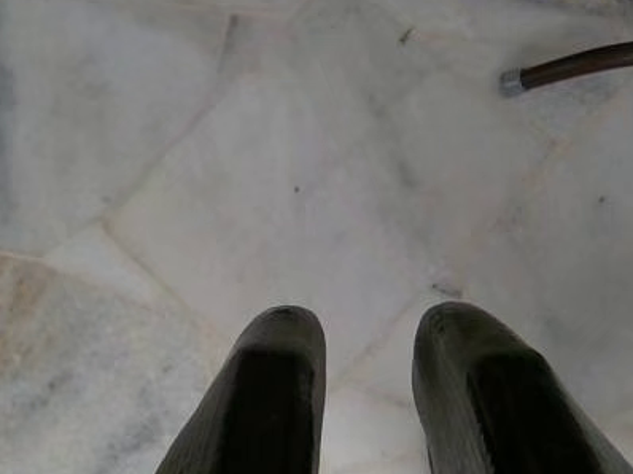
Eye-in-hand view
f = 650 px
- the spot at pixel 609,212 depth: 64.0 cm
- measured depth of the spot at pixel 169,67: 74.4 cm
- viewer distance to the spot at pixel 555,247: 64.0 cm
- straight-line distance the spot at pixel 169,67 to the spot at pixel 407,282: 36.1 cm
- the spot at pixel 344,116 distance from lens: 69.9 cm
